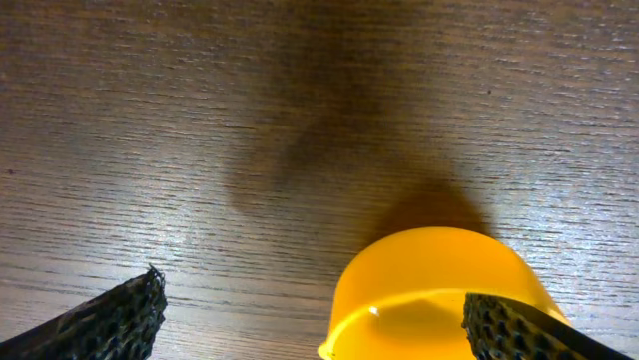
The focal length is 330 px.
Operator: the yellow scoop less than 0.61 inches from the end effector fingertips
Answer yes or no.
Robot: No.
